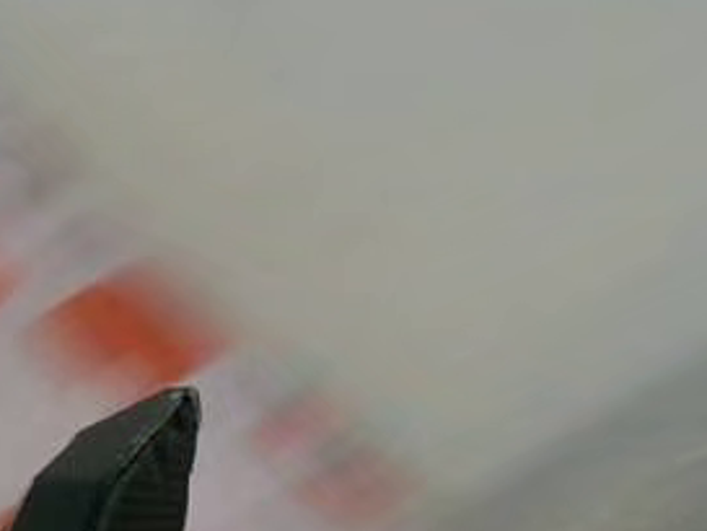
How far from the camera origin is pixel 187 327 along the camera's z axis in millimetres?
220

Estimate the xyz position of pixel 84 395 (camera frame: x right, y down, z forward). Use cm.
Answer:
(-4.8, 2.3, 19.0)

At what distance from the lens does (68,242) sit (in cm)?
22.8

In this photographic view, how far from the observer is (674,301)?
0.309 meters

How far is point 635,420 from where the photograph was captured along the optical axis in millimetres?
292

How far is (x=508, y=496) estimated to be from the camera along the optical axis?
0.920ft

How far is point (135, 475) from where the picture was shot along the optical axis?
92mm

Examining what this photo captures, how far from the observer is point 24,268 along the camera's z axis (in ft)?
0.705

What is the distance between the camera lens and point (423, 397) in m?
0.300

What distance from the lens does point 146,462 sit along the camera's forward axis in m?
0.096
